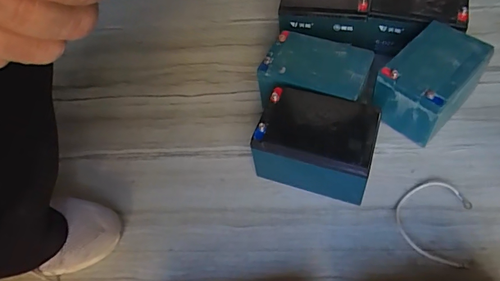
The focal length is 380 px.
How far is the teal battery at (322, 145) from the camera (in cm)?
52.0
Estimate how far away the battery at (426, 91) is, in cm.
56.4
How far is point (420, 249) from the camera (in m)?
0.472
